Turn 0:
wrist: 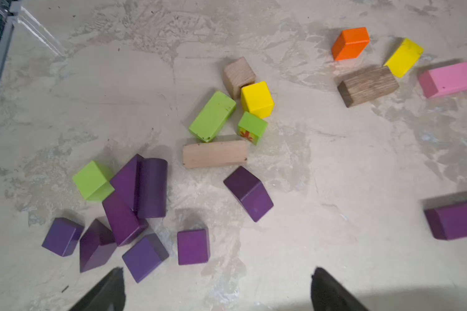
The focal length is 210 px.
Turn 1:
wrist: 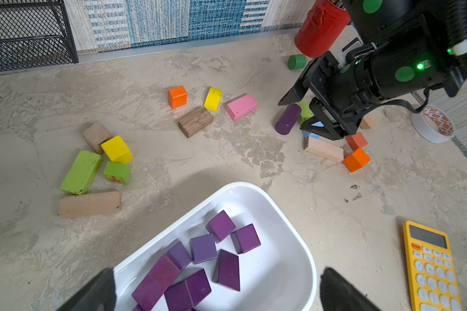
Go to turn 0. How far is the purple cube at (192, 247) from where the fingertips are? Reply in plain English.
The fingertips are 4.6 in from the purple cube at (192, 247).
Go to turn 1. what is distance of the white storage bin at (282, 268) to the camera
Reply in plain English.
It's roughly 12.2 in from the lens.
